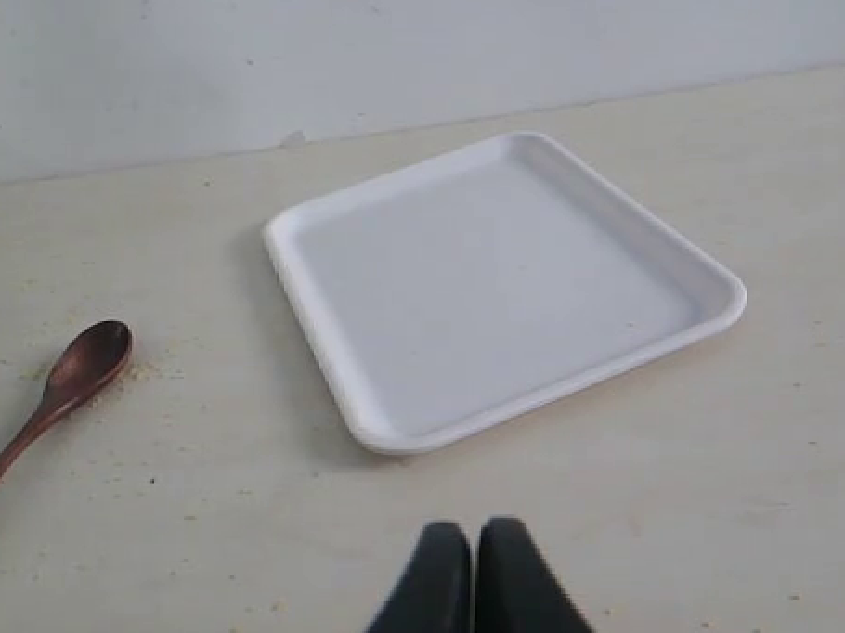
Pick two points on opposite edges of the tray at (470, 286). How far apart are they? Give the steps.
Physical size: about 19.6 cm
Edges: (312, 349), (647, 212)
Size in the image = sqrt((647 - 312)^2 + (349 - 212)^2) = 362 px
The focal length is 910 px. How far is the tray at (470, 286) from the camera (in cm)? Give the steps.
Distance from the camera = focal length * physical size / size in the image = 910 * 19.6 / 362 = 49.3 cm
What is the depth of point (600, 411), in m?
0.394
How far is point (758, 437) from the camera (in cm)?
36.6
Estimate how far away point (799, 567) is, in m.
0.314
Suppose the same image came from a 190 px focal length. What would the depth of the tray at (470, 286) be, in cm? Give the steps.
Distance from the camera = focal length * physical size / size in the image = 190 * 19.6 / 362 = 10.3 cm
